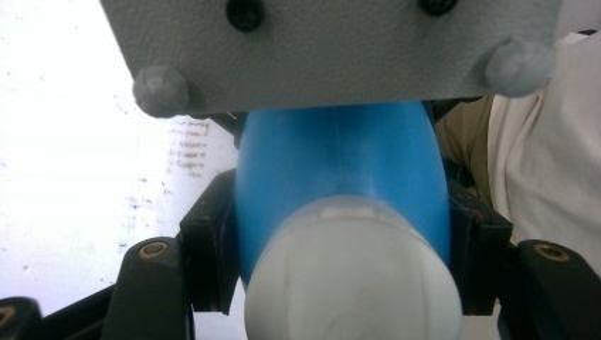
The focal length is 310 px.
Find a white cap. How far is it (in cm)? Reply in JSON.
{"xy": [352, 281], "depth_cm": 5.3}
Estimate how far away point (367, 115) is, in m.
0.074
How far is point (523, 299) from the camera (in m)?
0.062
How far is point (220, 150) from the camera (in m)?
0.338
